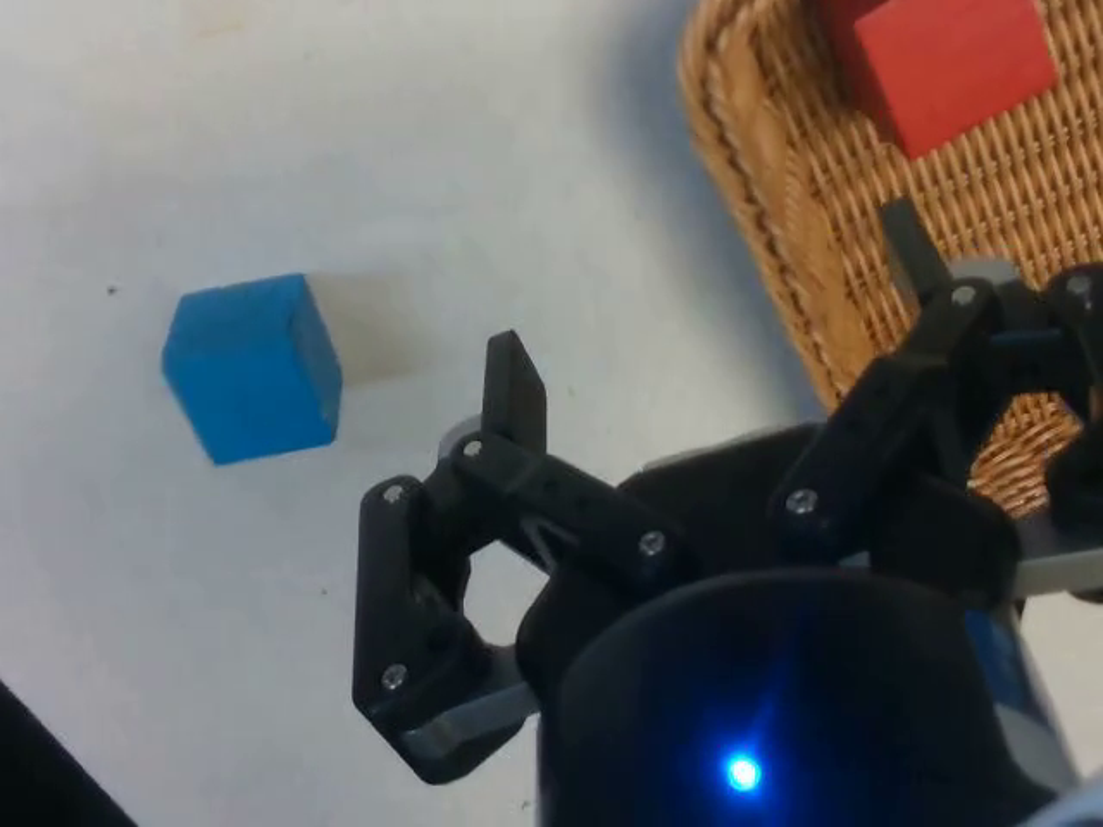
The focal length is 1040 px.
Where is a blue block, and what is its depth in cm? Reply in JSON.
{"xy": [250, 369], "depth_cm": 37.7}
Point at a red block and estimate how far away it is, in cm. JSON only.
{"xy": [933, 68], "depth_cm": 31.0}
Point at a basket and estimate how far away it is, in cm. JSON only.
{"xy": [802, 171], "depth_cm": 38.2}
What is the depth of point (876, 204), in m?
0.397
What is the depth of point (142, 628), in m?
0.526
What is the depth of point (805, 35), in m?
0.356
